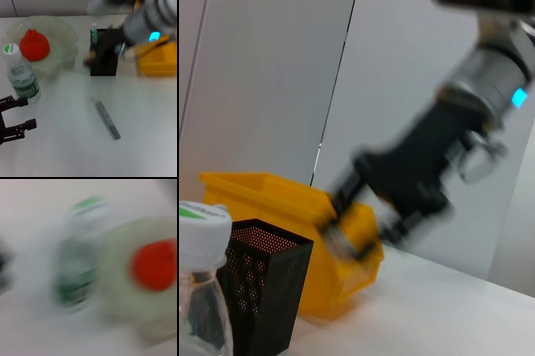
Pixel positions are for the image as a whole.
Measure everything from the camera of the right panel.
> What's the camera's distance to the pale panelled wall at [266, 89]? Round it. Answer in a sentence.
It's roughly 29 inches from the lens.
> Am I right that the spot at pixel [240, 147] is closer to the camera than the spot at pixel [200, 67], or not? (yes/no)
No
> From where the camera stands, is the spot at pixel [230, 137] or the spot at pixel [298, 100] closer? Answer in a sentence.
It looks like the spot at pixel [230, 137] is nearer.
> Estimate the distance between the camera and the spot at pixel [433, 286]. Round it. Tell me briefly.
About 29 inches.
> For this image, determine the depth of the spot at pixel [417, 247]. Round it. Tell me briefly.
Maybe 36 inches.
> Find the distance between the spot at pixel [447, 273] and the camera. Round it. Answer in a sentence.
Its depth is about 33 inches.
